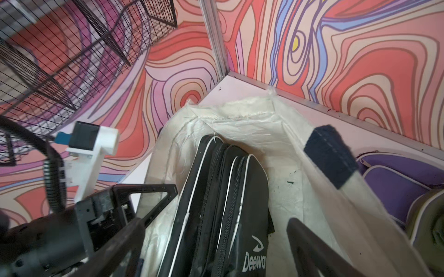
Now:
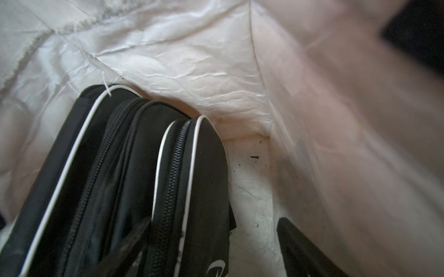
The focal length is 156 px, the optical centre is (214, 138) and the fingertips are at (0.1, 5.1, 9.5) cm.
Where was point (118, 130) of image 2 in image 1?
[218, 160]
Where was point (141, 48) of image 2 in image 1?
[232, 124]
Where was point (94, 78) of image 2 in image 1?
[203, 132]
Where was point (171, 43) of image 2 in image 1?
[247, 124]
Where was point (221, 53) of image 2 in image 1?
[269, 129]
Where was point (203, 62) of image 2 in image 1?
[259, 130]
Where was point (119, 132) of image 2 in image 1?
[218, 160]
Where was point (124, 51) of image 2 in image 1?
[223, 125]
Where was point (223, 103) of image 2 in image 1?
[267, 146]
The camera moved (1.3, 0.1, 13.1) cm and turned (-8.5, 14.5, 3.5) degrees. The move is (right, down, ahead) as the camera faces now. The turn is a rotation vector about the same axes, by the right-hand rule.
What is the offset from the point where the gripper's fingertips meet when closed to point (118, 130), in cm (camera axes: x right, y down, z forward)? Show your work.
Match in image 1: (218, 160)
Lens distortion: small
Corrected for the turn = (218, 160) rotated by (8.5, -14.5, -3.5) degrees = (179, 138)
Parallax in x = 179 - 118 = 61 px
Pixels from centre = 179 - 214 = -35 px
Depth = (focal length · move right - pixels from centre · move ahead) / parallax = (156 · 1.3 - (-35) · 13.1) / 61 = (202.8 - (-458.5)) / 61 = 661.3 / 61 = 10.8 cm
Right of the camera = (x - centre x) · depth / focal length = (118 - 214) · 10.8 / 156 = -6.6 cm
Down from the camera = (y - centre y) · depth / focal length = (130 - 138) · 10.8 / 156 = -0.6 cm
Offset = (right, down, depth) - fingertips = (-6.6, -0.6, 10.8) - (0.1, 5.1, 9.5) = (-6.7, -5.7, 1.3) cm
Between the fingers? no
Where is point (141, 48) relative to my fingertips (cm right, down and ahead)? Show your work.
Match in image 1: (232, 124)
Lens distortion: small
Corrected for the turn = (232, 124) rotated by (8.5, -14.5, -3.5) degrees = (191, 100)
Parallax in y = 100 - 48 = 52 px
Pixels from centre = 100 - 138 = -38 px
Depth = (focal length · move down - pixels from centre · move ahead) / parallax = (156 · 0.1 - (-38) · 13.1) / 52 = (15.6 - (-497.8)) / 52 = 513.4 / 52 = 9.9 cm
Right of the camera ≈ -4.6 cm
Down from the camera ≈ -5.4 cm
Offset = (right, down, depth) - fingertips = (-4.6, -5.4, 9.9) - (0.1, 5.1, 9.5) = (-4.7, -10.5, 0.4) cm
Between the fingers? no
